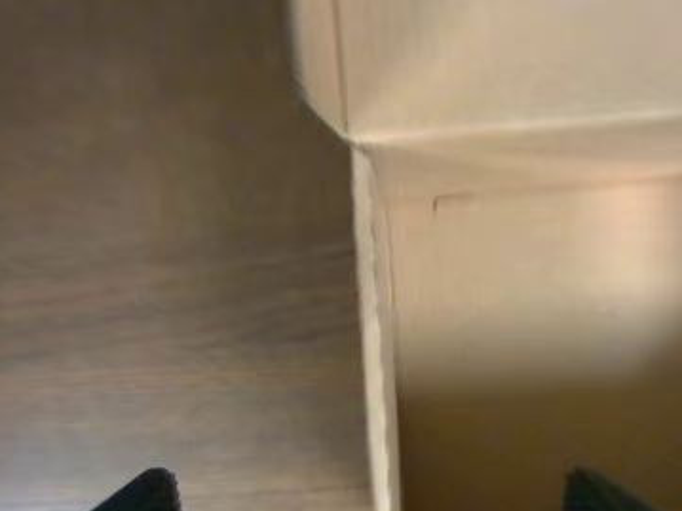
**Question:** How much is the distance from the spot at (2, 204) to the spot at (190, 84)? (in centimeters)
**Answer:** 9.5 cm

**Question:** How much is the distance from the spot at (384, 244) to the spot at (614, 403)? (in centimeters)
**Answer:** 11.3 cm

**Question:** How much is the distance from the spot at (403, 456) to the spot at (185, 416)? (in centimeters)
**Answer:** 9.2 cm

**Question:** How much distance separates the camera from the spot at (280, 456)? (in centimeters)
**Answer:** 25.4 cm

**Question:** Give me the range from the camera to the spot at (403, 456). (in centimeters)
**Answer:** 24.8 cm

